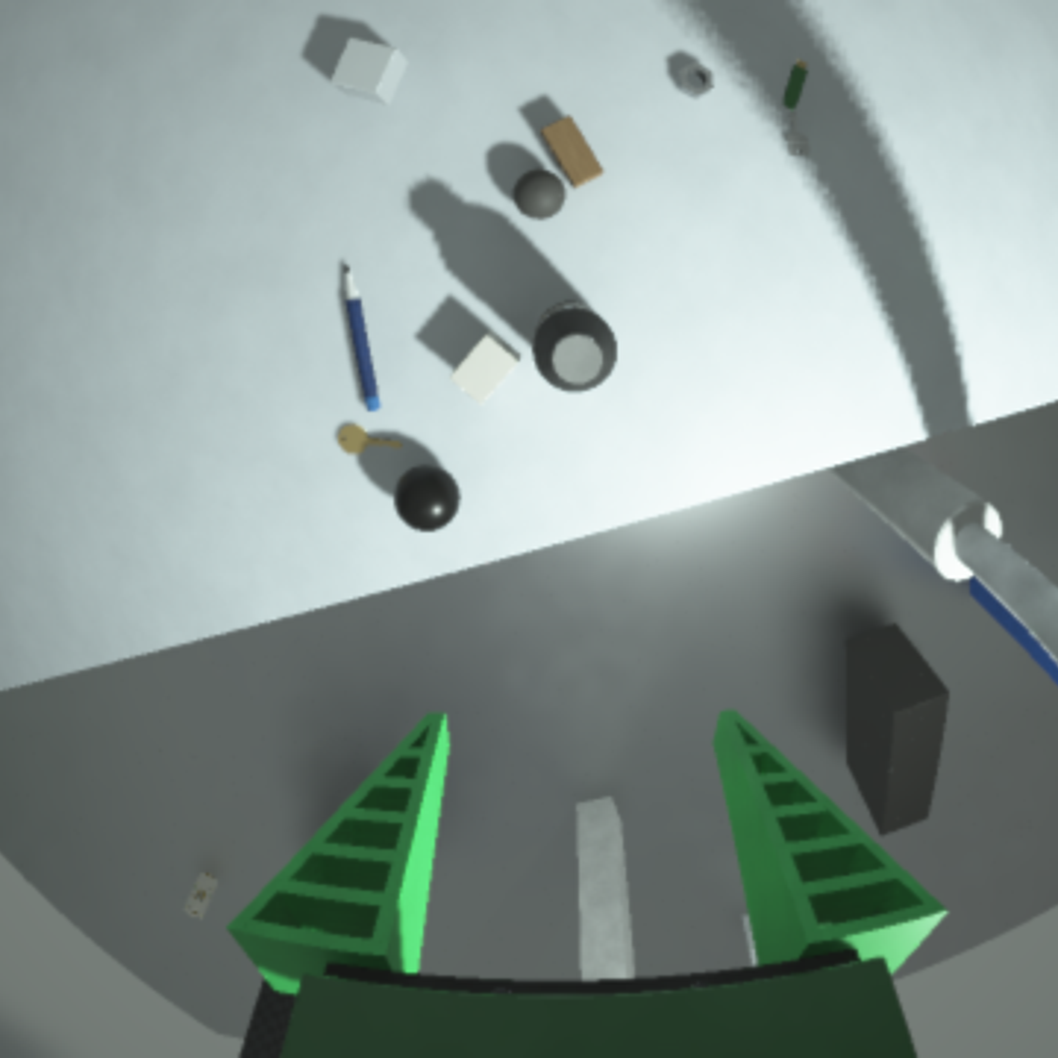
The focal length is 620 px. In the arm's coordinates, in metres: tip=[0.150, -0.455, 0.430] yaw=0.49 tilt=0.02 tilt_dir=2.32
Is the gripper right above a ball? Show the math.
Ball: pixel (427, 498)
Spot straight below the gripper: (561, 408)
Error right in the picture: about -0.106 m
Error up in the picture: about -0.059 m
Picture right, in the arm's axes = (cos(yaw), sin(yaw)) = (cos(0.49), sin(0.49)) = (0.882, 0.471)
Picture up, in the arm's axes = (-sin(yaw), cos(yaw)) = (-0.471, 0.882)
Move = error right * picture right + error up * picture up = -0.106 * (0.882, 0.471) + (-0.059) * (-0.471, 0.882) = (-0.066, -0.102) m
Target = tip + move = (0.150, -0.455) + (-0.066, -0.102) = (0.084, -0.557) m
Distance to move = sqrt((-0.066)^2 + (-0.102)^2) = 0.121 m
Lined up (within 0.02 m)? 0.121 >= 0.02, so no
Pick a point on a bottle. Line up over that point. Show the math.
Bottle: pixel (574, 348)
Spot straight below the gripper: (561, 408)
Error right in the picture: about 0.005 m
Error up in the picture: about 0.067 m
Picture right, in the arm's axes = (cos(yaw), sin(yaw)) = (cos(0.49), sin(0.49)) = (0.882, 0.471)
Picture up, in the arm's axes = (-sin(yaw), cos(yaw)) = (-0.471, 0.882)
Move = error right * picture right + error up * picture up = 0.005 * (0.882, 0.471) + 0.067 * (-0.471, 0.882) = (-0.027, 0.061) m
Target = tip + move = (0.150, -0.455) + (-0.027, 0.061) = (0.123, -0.394) m
Distance to move = sqrt((-0.027)^2 + 0.061^2) = 0.067 m
Already lined up (within 0.02 m)? 0.067 >= 0.02, so no
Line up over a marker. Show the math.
Marker: pixel (362, 345)
Spot straight below the gripper: (561, 408)
Error right in the picture: about -0.161 m
Error up in the picture: about 0.059 m
Picture right, in the arm's axes = (cos(yaw), sin(yaw)) = (cos(0.49), sin(0.49)) = (0.882, 0.471)
Picture up, in the arm's axes = (-sin(yaw), cos(yaw)) = (-0.471, 0.882)
Move = error right * picture right + error up * picture up = -0.161 * (0.882, 0.471) + 0.059 * (-0.471, 0.882) = (-0.170, -0.024) m
Target = tip + move = (0.150, -0.455) + (-0.170, -0.024) = (-0.020, -0.479) m
Distance to move = sqrt((-0.170)^2 + (-0.024)^2) = 0.172 m
Already lined up (within 0.02 m)? 0.172 >= 0.02, so no
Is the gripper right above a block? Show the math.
Block: pixel (486, 365)
Spot straight below the gripper: (561, 408)
Error right in the picture: about -0.058 m
Error up in the picture: about 0.042 m
Picture right, in the arm's axes = (cos(yaw), sin(yaw)) = (cos(0.49), sin(0.49)) = (0.882, 0.471)
Picture up, in the arm's axes = (-sin(yaw), cos(yaw)) = (-0.471, 0.882)
Move = error right * picture right + error up * picture up = -0.058 * (0.882, 0.471) + 0.042 * (-0.471, 0.882) = (-0.071, 0.010) m
Target = tip + move = (0.150, -0.455) + (-0.071, 0.010) = (0.079, -0.445) m
Distance to move = sqrt((-0.071)^2 + 0.010^2) = 0.072 m
Lined up (within 0.02 m)? 0.072 >= 0.02, so no
